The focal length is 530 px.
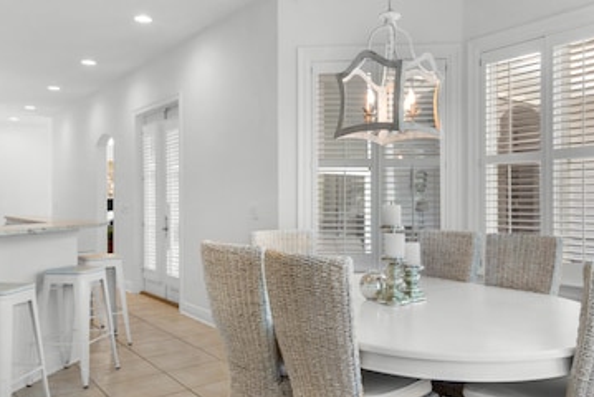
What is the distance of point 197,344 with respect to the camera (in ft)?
14.8

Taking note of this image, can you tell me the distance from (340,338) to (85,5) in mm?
4116

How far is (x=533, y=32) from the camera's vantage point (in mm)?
3391

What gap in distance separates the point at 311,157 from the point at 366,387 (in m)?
2.45

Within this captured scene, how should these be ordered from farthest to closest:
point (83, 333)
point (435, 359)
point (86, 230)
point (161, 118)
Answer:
point (86, 230) > point (161, 118) > point (83, 333) > point (435, 359)

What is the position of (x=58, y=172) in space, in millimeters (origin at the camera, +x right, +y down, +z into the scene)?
(-4100, -454, 9909)

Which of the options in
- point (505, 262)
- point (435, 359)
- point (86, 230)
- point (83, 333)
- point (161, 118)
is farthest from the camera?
point (86, 230)

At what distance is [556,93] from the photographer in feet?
10.8

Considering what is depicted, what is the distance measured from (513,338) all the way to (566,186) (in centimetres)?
186

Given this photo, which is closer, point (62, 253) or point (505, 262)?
point (505, 262)

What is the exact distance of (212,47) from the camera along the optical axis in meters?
5.15

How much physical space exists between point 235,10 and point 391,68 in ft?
9.08

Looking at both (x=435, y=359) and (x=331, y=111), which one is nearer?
(x=435, y=359)

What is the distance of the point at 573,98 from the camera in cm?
320

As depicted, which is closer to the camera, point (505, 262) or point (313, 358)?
point (313, 358)

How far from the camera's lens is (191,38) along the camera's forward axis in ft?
18.2

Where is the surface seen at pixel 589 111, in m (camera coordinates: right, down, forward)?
(1.83, -0.54, 3.11)

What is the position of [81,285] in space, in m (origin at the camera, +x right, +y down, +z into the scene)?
(-1.39, 0.57, 3.72)

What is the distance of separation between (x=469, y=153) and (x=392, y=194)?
2.13ft

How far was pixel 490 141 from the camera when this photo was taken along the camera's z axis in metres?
3.69

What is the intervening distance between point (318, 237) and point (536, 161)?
1.71 m

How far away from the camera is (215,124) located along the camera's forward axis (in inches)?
199

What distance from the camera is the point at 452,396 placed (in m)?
2.58
